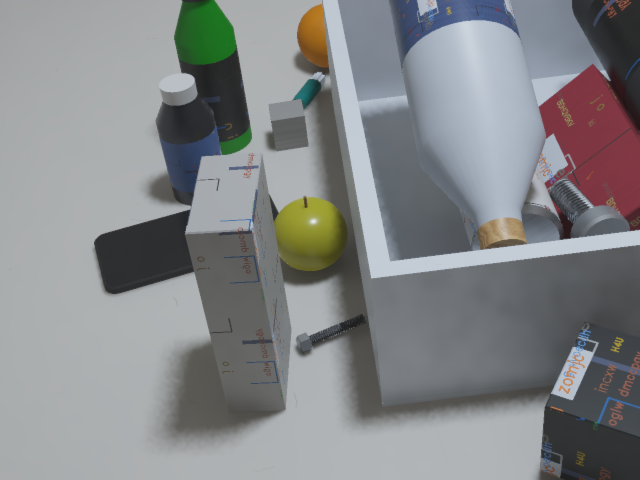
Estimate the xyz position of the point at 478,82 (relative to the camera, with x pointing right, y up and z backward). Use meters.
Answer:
(0.105, 0.104, -0.638)

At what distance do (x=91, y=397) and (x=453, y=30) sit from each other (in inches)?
14.36

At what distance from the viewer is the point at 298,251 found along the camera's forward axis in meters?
0.74

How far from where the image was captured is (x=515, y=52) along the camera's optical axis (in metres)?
0.66

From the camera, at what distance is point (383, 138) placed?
90.4cm

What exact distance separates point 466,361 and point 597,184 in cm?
17.9

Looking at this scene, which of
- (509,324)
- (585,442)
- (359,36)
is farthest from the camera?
(359,36)

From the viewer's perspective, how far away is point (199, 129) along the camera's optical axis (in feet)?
2.66

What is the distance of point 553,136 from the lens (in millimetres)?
783

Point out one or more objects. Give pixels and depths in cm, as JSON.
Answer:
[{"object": "bolt", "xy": [327, 333], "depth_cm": 71.0}, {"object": "block", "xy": [288, 125], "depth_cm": 89.4}]

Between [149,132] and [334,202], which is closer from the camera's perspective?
[334,202]

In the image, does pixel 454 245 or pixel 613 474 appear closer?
pixel 613 474

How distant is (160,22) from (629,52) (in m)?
0.59

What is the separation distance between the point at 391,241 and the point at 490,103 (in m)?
0.19

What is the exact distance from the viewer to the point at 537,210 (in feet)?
2.21

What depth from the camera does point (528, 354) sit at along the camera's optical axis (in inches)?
25.22

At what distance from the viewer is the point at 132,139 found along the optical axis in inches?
37.45

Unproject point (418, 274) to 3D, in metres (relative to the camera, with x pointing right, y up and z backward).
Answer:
(0.060, -0.021, -0.587)
